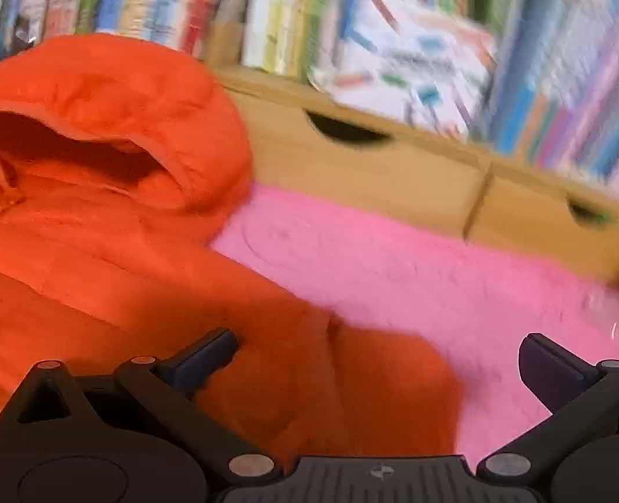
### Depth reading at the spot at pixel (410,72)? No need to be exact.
302mm

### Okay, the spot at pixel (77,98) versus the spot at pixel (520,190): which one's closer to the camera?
The spot at pixel (77,98)

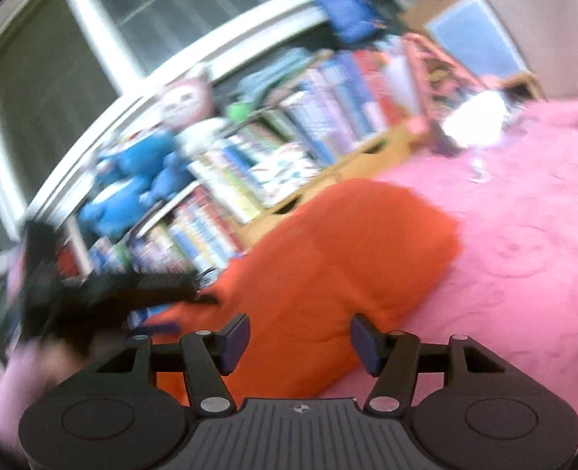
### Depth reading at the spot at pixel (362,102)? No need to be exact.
629mm

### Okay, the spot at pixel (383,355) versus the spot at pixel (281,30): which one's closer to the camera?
The spot at pixel (383,355)

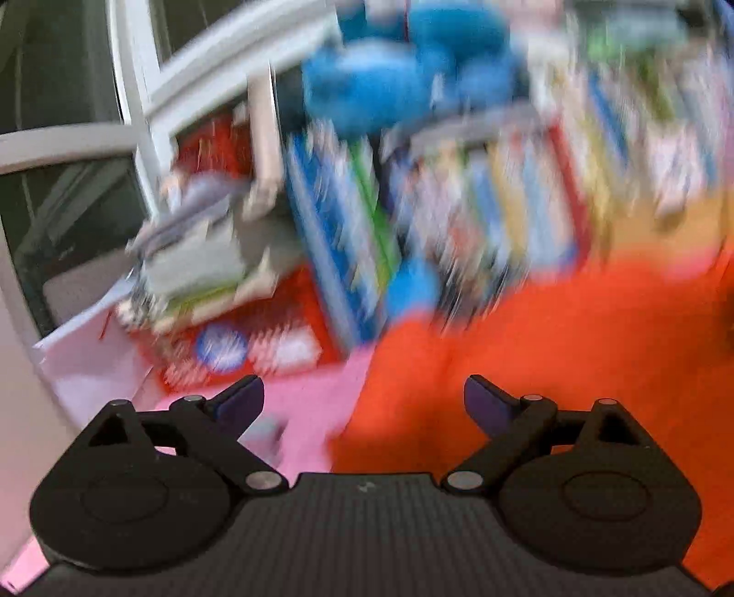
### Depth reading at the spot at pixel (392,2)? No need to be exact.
290mm

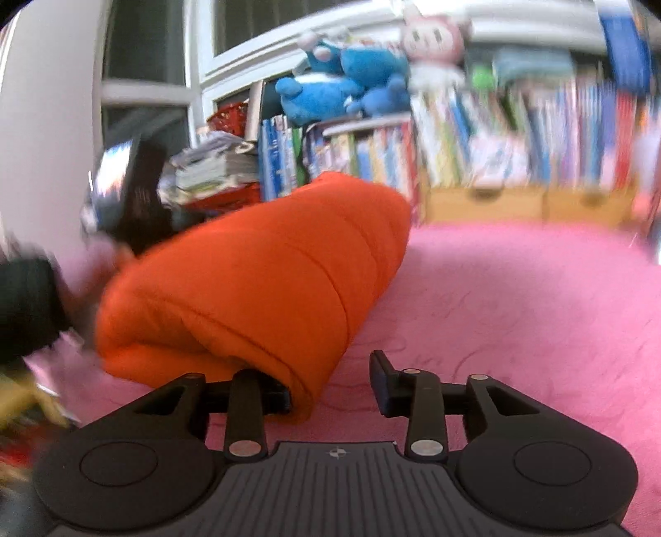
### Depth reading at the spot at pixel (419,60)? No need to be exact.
561mm

